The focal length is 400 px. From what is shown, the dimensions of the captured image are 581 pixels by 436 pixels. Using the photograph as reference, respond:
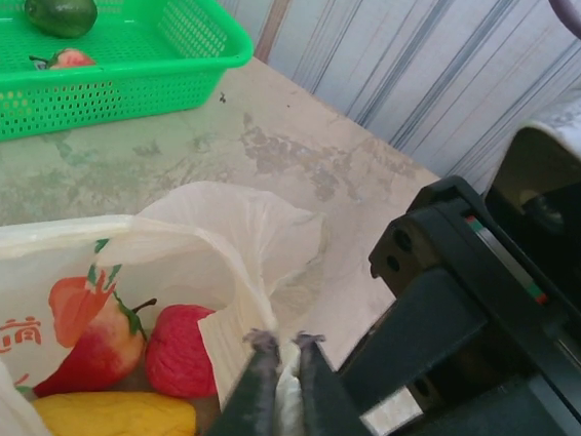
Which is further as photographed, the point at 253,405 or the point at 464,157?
the point at 464,157

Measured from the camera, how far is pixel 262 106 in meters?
0.594

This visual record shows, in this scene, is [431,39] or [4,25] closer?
[4,25]

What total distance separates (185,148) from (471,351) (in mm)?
420

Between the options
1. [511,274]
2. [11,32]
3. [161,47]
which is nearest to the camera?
[511,274]

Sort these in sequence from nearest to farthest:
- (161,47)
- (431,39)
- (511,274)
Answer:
(511,274), (161,47), (431,39)

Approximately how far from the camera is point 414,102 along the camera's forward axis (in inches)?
26.64

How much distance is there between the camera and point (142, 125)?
46.7 centimetres

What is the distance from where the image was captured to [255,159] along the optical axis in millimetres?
511

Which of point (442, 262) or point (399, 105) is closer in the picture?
point (442, 262)

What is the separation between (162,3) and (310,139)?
28.7 cm

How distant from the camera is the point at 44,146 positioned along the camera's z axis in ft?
1.293

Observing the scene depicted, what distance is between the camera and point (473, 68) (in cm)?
61.4

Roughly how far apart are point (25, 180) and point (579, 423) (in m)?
0.422

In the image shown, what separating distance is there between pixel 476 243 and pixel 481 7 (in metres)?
0.588

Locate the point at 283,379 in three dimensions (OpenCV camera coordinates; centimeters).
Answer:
(-0.1, 3.1, 7.6)

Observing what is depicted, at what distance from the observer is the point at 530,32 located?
0.562 m

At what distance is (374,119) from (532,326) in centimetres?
65.9

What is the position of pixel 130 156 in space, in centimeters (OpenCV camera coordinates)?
(-17.5, -6.7, 43.2)

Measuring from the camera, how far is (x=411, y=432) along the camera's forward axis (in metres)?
0.096

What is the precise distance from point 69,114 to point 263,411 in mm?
412

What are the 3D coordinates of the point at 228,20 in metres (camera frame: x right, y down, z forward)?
(-0.080, -0.254, 0.507)

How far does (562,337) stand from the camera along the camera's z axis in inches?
4.11
